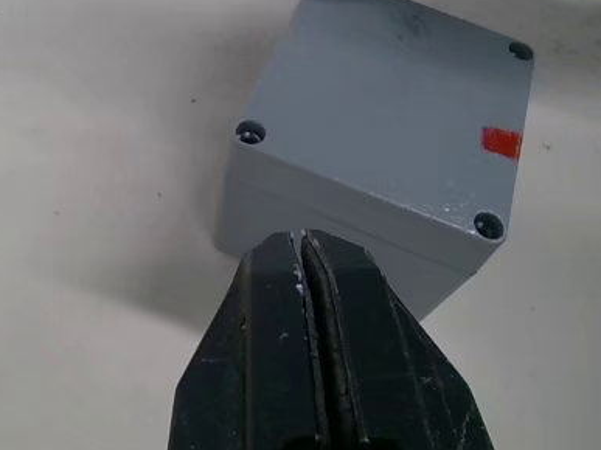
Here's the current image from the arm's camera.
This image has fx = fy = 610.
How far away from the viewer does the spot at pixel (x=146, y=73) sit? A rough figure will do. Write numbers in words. nine inches
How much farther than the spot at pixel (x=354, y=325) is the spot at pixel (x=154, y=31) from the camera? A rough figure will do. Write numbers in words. seven inches
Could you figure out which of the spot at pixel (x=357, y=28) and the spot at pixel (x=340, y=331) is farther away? the spot at pixel (x=357, y=28)
